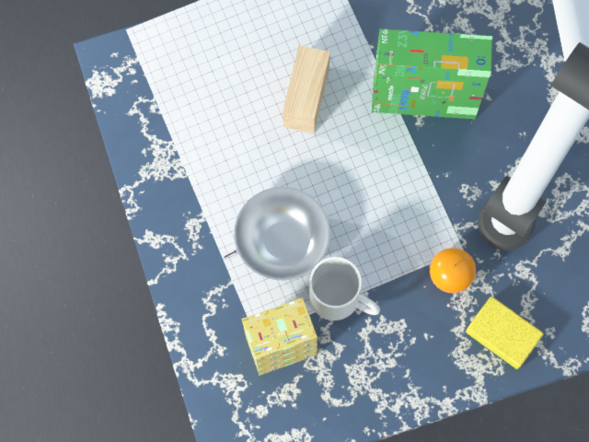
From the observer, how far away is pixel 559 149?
2.007m

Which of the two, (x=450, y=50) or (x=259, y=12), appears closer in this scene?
(x=450, y=50)

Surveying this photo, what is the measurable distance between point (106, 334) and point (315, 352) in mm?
809

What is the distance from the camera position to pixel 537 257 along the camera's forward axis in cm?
233.0

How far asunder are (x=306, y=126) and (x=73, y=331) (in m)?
0.844

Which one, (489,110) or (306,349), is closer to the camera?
(306,349)

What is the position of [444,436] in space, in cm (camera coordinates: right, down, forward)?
(28.5, 41.2, 291.3)

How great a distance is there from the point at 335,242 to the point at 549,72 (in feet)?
1.430

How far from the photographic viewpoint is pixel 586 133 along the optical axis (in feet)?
7.795

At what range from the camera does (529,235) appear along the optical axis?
2305 mm

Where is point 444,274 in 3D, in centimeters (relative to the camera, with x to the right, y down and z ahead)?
(22.2, 8.0, 226.4)

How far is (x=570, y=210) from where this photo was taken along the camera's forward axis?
234.7 cm

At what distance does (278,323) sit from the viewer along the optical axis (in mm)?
2144

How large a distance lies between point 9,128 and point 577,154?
1234 millimetres

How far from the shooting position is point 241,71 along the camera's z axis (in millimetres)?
2405

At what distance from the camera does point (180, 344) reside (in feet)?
7.555

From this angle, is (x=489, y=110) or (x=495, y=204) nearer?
(x=495, y=204)
